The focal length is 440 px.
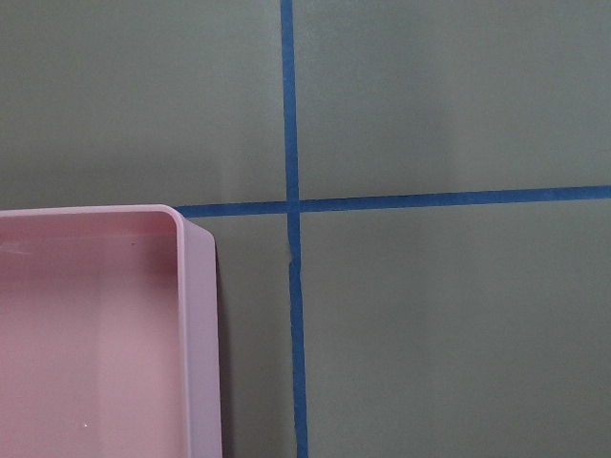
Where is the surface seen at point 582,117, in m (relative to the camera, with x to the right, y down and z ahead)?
(0.226, -0.090, 0.361)

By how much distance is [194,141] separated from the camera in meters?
0.375

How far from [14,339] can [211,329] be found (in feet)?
0.582

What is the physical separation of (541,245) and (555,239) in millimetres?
12

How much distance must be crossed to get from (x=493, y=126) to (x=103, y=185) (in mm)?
331

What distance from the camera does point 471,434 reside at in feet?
1.154

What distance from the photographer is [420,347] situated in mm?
357

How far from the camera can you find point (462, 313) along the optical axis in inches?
14.06

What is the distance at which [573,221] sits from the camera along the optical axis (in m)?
0.357

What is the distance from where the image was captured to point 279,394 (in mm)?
360

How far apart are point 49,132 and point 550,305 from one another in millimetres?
444

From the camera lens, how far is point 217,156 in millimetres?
374

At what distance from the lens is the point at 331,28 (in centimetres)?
37.5

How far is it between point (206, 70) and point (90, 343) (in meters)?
0.250

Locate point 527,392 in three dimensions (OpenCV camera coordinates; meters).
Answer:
(0.176, 0.132, 0.351)

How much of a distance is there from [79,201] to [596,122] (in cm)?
43.6

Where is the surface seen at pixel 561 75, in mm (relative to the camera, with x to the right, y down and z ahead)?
(211, -125, 363)

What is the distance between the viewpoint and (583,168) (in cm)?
35.8
